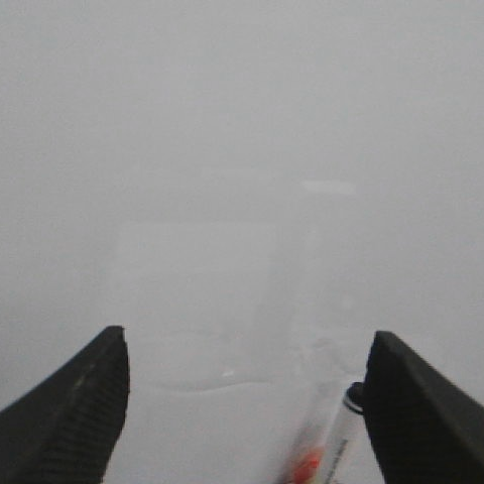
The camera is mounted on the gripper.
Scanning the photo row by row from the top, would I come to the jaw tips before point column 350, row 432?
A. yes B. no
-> A
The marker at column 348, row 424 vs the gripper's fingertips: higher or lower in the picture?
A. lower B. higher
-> A
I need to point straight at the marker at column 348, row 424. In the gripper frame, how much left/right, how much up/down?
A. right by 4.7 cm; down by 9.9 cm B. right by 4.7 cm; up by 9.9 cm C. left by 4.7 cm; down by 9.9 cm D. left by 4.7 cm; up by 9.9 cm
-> A
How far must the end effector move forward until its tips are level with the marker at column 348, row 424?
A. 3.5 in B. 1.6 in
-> A
